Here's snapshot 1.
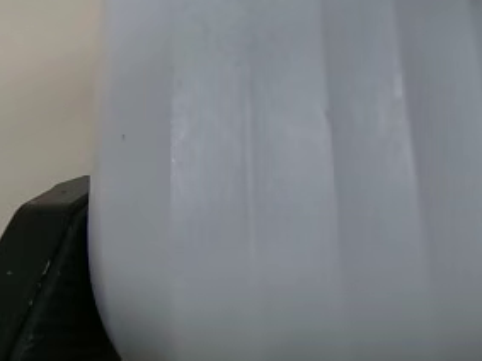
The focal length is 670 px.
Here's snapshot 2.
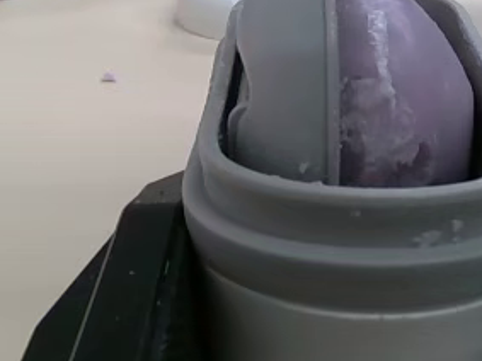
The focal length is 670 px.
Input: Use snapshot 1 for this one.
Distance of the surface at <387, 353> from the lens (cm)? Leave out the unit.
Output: 6
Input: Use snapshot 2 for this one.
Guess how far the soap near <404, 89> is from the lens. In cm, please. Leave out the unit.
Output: 7
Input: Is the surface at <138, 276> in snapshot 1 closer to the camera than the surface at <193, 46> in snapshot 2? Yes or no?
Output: yes
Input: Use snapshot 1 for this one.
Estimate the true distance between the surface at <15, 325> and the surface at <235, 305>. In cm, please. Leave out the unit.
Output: 2
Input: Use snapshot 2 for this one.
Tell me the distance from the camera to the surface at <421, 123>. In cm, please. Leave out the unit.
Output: 7
